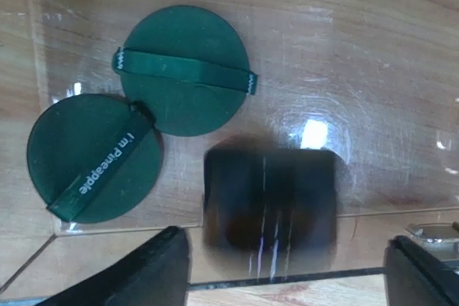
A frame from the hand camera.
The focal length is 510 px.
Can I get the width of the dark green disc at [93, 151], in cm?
Maybe 5.4 cm.
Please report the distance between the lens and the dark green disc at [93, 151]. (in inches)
Roughly 8.3 in.
